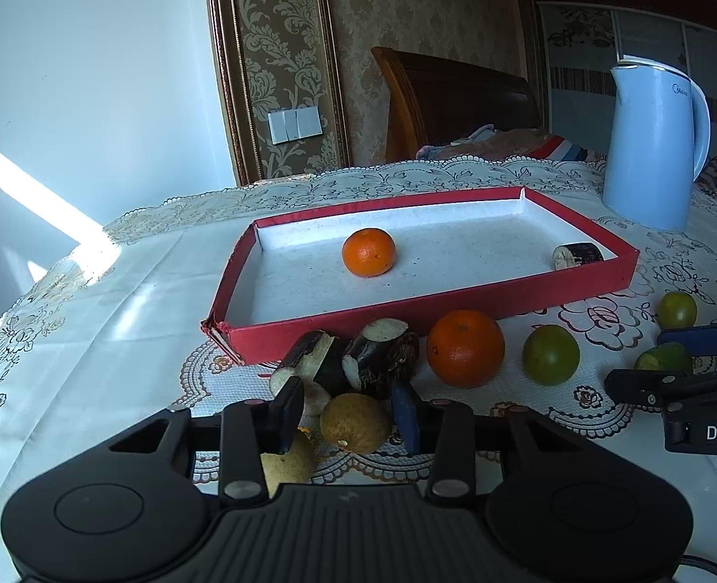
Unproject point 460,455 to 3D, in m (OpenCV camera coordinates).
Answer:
(0.023, 0.037, 0.071)

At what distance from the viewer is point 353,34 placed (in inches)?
39.81

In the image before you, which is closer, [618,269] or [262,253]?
[618,269]

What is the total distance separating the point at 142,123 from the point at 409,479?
2.978 ft

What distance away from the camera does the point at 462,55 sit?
1536mm

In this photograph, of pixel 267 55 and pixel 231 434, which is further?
pixel 267 55

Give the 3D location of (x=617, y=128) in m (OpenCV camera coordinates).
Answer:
(0.366, -0.231, 0.358)

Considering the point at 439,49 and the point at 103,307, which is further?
the point at 439,49

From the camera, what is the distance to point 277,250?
1.177ft

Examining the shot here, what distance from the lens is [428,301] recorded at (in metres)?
0.198

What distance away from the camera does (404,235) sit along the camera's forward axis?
356 mm

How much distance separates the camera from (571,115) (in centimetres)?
280.0

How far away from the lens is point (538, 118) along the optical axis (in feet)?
7.453

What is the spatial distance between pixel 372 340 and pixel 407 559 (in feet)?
0.409

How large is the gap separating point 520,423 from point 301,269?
25.9 cm

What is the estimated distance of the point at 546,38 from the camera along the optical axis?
251.7 centimetres

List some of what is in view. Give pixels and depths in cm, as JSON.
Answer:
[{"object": "paler yellowish fruit", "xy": [288, 463], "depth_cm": 12.4}, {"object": "shallow red cardboard tray", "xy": [446, 307], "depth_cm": 20.4}, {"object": "green round fruit", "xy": [550, 355], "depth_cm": 16.1}, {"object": "round tan-brown fruit", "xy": [355, 423], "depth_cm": 13.6}]

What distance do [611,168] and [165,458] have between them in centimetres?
56.7
